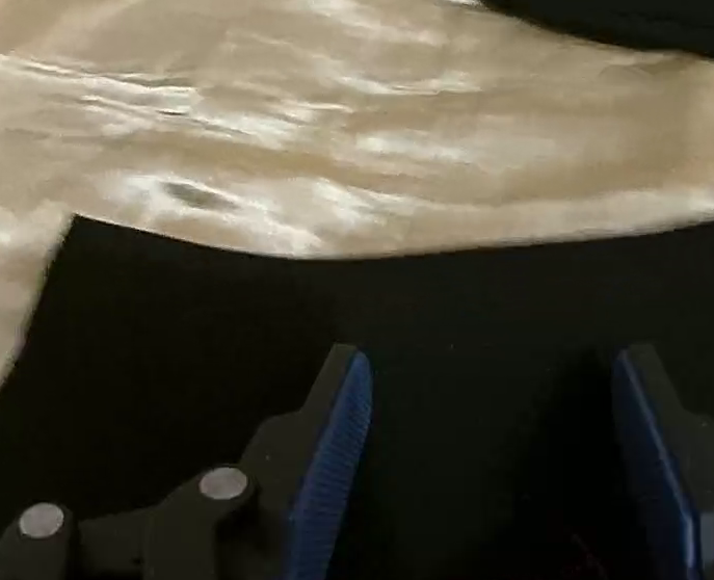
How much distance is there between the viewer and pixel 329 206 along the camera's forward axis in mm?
167

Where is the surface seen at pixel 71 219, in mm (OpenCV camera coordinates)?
(-79, -16, 161)

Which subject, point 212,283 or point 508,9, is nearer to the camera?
point 212,283

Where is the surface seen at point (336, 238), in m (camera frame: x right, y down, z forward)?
(-0.005, -0.013, 0.162)

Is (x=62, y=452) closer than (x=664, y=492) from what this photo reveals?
No

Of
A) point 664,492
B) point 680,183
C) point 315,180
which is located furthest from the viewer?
point 315,180

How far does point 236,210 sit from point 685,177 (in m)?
0.12

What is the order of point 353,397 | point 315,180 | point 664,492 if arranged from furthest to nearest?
1. point 315,180
2. point 353,397
3. point 664,492

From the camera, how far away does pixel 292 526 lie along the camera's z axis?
7.9cm

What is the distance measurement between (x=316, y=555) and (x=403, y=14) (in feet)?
0.58

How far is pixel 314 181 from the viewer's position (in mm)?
171

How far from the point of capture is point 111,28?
19.9 cm

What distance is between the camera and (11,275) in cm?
15.4

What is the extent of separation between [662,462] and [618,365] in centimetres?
3.0

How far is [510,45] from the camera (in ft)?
0.63

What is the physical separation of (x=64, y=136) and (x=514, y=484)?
15.6cm

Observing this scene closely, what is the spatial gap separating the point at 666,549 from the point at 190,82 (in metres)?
0.17

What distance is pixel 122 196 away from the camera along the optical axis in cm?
16.6

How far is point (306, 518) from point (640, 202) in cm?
11.4

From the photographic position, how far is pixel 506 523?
0.11 metres

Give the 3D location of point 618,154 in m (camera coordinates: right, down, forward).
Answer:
(0.070, -0.036, 0.158)

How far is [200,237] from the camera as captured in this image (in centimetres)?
16.1

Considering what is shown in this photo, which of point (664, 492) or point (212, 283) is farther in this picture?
point (212, 283)
